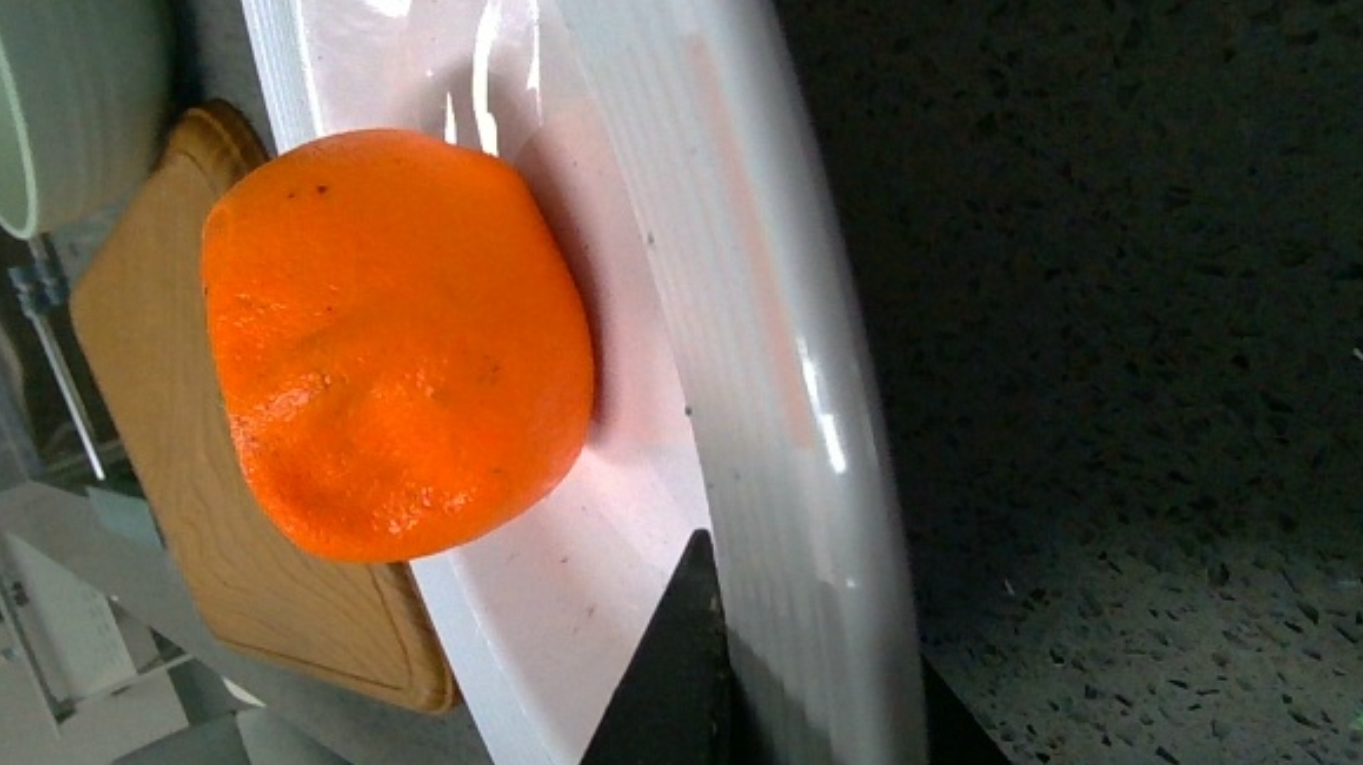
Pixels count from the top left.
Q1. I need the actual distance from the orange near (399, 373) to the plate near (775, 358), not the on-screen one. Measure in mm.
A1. Roughly 92 mm

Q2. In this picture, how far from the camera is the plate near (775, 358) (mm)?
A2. Roughly 61 mm

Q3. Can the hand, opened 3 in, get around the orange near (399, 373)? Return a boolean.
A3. True

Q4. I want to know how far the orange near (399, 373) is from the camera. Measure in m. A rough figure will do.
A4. Roughly 0.14 m

